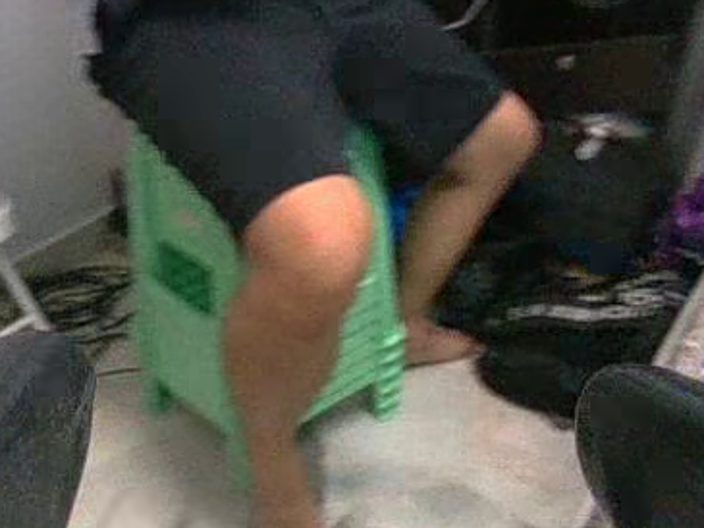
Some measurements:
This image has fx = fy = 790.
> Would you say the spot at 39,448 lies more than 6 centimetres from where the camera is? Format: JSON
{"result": true}
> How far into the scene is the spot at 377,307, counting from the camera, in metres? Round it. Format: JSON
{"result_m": 1.12}
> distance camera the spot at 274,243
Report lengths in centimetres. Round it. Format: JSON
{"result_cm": 75}
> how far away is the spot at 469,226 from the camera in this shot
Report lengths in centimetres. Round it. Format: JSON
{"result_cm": 119}
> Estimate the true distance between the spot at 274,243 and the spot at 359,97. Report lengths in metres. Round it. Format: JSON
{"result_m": 0.32}
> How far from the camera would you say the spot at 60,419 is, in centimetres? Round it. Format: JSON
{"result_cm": 8}
